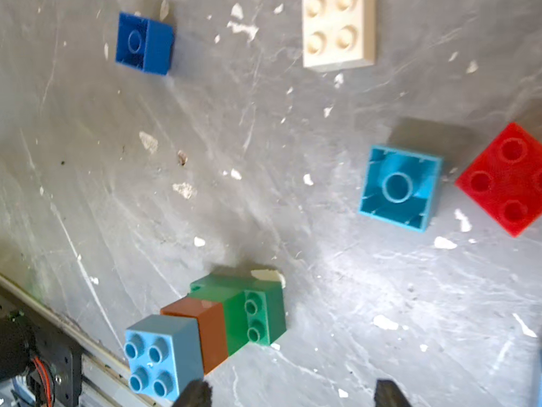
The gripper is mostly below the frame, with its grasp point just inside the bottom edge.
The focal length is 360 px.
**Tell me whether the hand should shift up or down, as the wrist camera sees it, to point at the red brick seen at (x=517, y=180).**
Up

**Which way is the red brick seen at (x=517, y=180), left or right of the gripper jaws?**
Right

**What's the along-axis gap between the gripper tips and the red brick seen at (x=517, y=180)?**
2.8 inches

